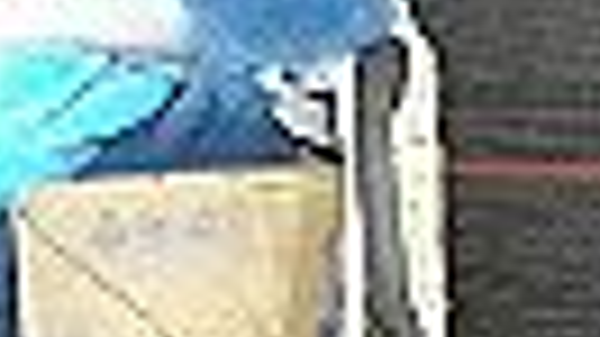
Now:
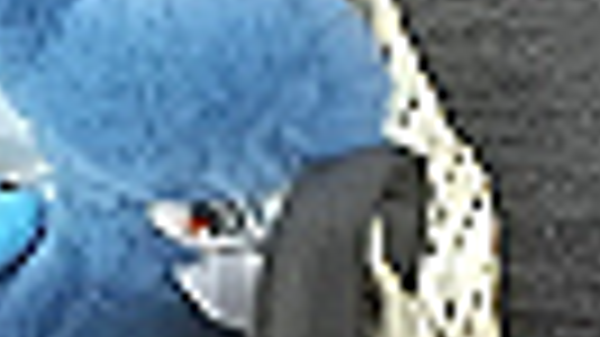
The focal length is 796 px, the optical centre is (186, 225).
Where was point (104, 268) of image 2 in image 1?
[230, 107]
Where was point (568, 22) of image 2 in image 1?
out of view
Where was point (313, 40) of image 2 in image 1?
out of view
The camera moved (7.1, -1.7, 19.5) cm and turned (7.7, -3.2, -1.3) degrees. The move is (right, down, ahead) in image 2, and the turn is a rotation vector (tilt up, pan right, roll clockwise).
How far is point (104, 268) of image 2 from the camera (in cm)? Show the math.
Match in image 1: (230, 107)
Lens distortion: small
Without the rotation = (230, 107) rotated by (-7.7, 3.2, 1.3) degrees = (276, 216)
Shift in x = 276 - 104 = 172 px
Pixels from centre = 276 - 186 = 90 px
Depth = (focal length * move right - pixels from centre * move ahead) / shift = (796 * 7.1 - 90 * 19.5) / 172 = (5651.6 - 1755) / 172 = 3896.6 / 172 = 22.7 cm
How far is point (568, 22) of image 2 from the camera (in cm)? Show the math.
Match in image 1: out of view, so can't triangulate
Depth ~ 32.3 cm
